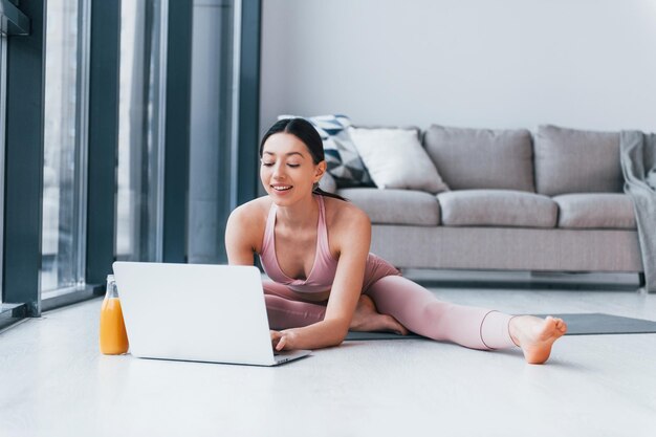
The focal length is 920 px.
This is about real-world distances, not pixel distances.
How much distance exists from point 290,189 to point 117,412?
84 centimetres

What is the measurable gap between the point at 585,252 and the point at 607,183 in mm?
847

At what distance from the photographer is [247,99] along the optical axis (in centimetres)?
562

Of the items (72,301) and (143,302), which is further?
(72,301)

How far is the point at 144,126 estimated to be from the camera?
4254mm

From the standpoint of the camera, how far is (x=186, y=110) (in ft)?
14.8

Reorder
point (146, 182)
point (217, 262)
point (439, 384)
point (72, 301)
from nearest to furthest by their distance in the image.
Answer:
1. point (439, 384)
2. point (72, 301)
3. point (146, 182)
4. point (217, 262)

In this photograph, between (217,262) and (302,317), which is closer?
(302,317)

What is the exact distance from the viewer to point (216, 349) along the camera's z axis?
6.60ft

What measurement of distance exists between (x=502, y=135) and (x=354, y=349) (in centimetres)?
346

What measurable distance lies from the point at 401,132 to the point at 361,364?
3.38 metres

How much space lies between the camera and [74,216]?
3535 mm

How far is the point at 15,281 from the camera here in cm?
273

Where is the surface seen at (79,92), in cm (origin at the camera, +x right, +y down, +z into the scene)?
(-96, -48, 352)

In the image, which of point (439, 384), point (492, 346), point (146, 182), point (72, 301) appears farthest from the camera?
point (146, 182)

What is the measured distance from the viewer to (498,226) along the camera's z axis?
15.3 ft

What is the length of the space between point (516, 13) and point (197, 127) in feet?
7.79

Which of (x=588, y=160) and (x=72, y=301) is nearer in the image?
(x=72, y=301)

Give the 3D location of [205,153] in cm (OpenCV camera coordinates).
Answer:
(-66, -35, 497)

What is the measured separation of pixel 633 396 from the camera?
176 cm

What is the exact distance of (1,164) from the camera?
271 cm

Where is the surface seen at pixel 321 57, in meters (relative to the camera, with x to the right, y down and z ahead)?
(-0.04, -1.04, 5.91)

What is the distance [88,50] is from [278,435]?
256cm
